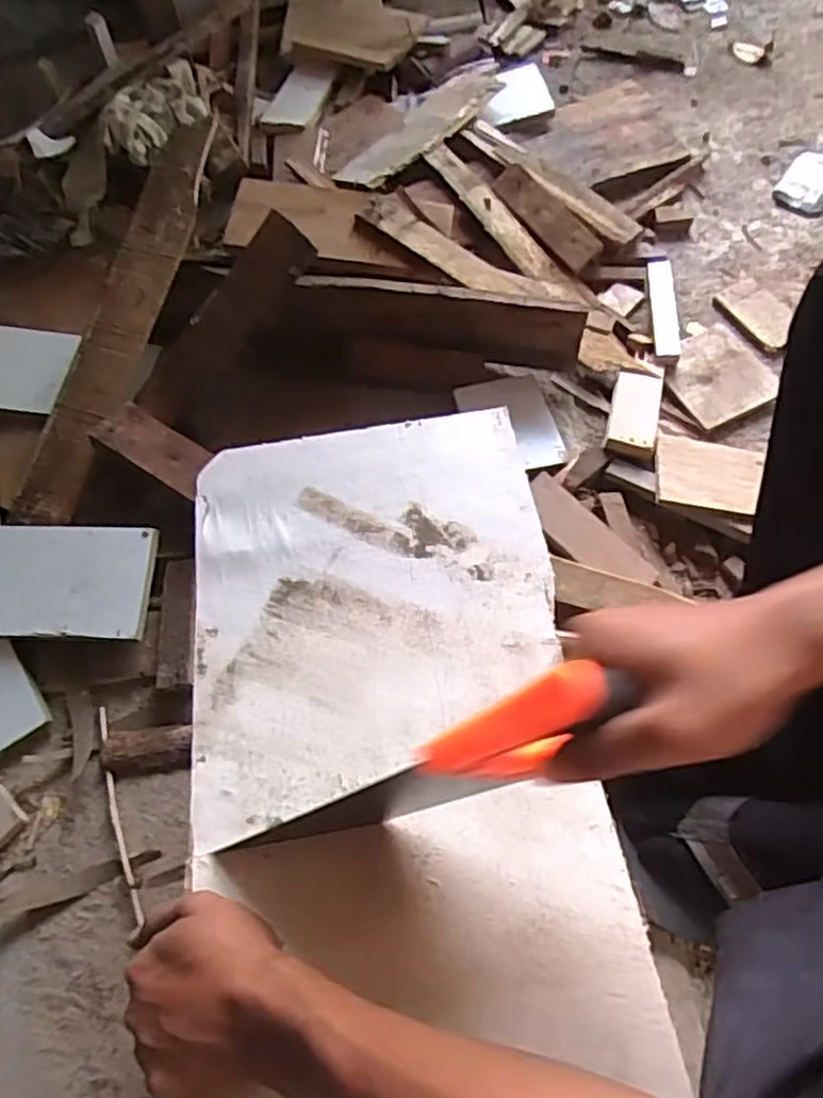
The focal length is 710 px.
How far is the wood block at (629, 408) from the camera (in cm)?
84.4
